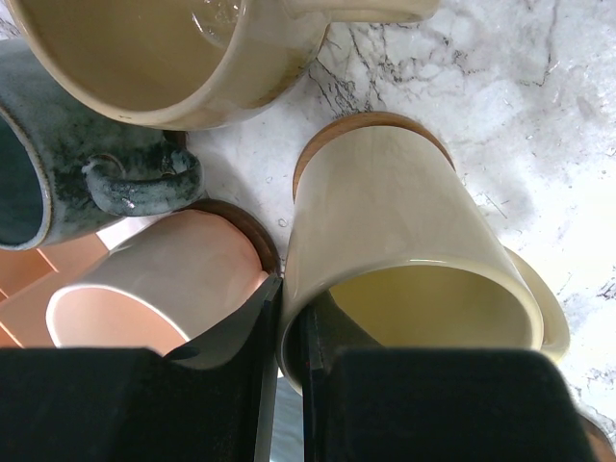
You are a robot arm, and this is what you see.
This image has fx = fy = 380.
Which of pixel (195,97) and pixel (372,102) is at the front, depth-wise?
[A] pixel (372,102)
[B] pixel (195,97)
Answer: B
Which is farther away in this picture, pixel (576,101) or pixel (108,44)?
[A] pixel (108,44)
[B] pixel (576,101)
Answer: B
Need depth of pixel (151,67) from the camera.
[A] 15.2 centimetres
[B] 50.3 centimetres
[C] 27.6 centimetres
[D] 8.3 centimetres
Answer: A
what is distance of pixel (196,40) to the camera
[A] 17.4 centimetres
[B] 30.2 centimetres
Answer: A
dist pixel (142,343) to pixel (196,40)?
[A] 8.8 centimetres
[B] 4.4 centimetres
[C] 17.4 centimetres
Answer: C
